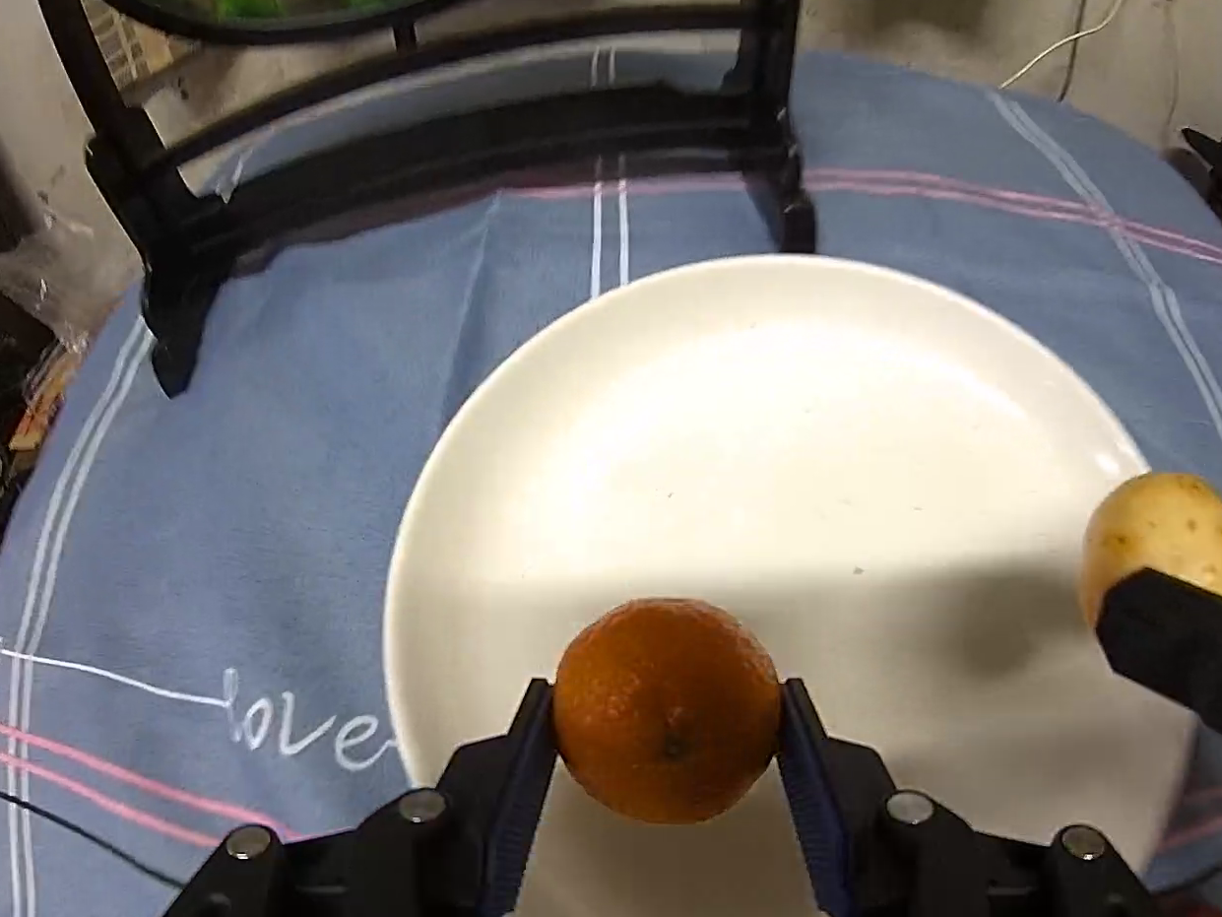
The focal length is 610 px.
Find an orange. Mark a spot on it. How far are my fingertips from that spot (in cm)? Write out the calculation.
Where the fingertips would meet: pixel (661, 695), depth ~ 13.1 cm
Orange: pixel (670, 711), depth ~ 9.8 cm
Ahead = object depth - fingertip depth = 9.8 - 13.1 = -3.3 cm
Right of the fingertips ~ 0.1 cm
Down from the fingertips ~ -0.6 cm
Distance = sqrt(ahead**2 + right**2 + down**2) = sqrt((-3.3)**2 + 0.1**2 + (-0.6)**2) = 3.4 cm
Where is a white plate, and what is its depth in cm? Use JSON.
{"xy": [763, 425], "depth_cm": 20.5}
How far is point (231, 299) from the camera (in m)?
0.266
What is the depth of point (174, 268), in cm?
23.1
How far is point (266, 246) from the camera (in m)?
0.281
